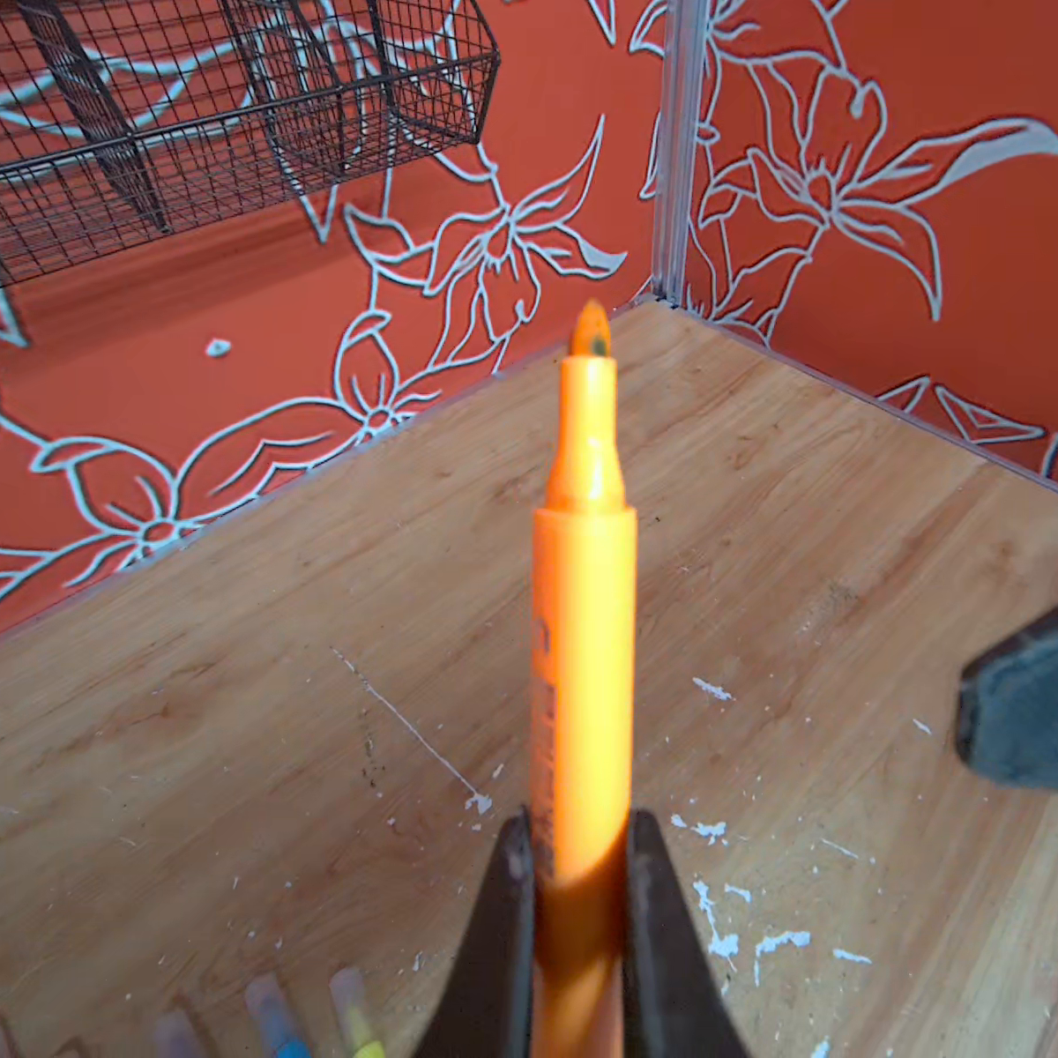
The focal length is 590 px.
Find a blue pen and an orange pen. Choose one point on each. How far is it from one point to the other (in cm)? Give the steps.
Blue pen: at (264, 997), depth ≈ 31.5 cm
Orange pen: at (586, 523), depth ≈ 7.8 cm
Offset in the image plane ≈ 29.2 cm
Depth offset = 31.5 - 7.8 = 23.7 cm
Distance = √(offset in the image plane² + depth offset²) = √(29.2² + 23.7²) = 37.6 cm
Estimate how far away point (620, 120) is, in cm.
69.7
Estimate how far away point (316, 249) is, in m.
0.539
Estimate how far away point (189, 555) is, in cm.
53.7
